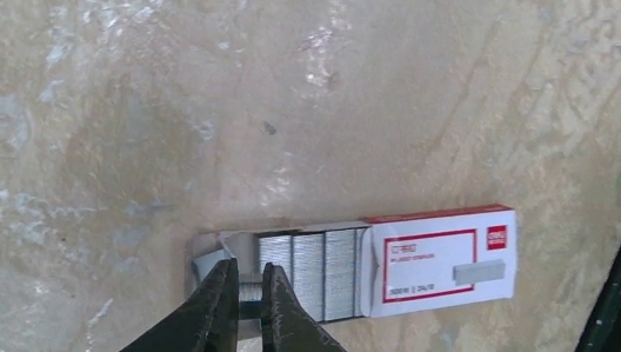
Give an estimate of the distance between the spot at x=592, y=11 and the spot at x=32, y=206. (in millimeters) 242 millimeters
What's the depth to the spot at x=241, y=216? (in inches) 7.3 inches
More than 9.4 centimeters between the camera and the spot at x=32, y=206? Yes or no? Yes
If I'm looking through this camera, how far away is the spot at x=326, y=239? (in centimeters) 19.0 centimeters
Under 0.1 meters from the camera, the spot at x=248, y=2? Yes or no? No
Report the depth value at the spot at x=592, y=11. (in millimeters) 232 millimeters
